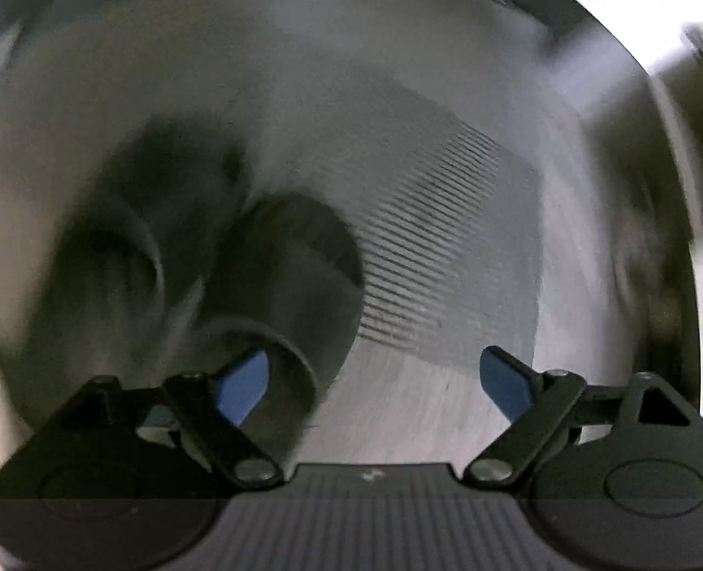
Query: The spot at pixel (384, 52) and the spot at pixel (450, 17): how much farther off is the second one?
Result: 9.5 centimeters
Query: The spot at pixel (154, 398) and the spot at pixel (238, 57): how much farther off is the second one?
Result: 28.1 centimeters
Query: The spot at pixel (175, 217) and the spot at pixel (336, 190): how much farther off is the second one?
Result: 6.7 centimeters
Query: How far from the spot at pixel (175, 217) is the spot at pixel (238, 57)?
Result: 19.6 centimeters
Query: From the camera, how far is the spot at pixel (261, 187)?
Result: 33.5 centimeters
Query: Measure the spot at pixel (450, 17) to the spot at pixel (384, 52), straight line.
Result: 21.2 centimeters
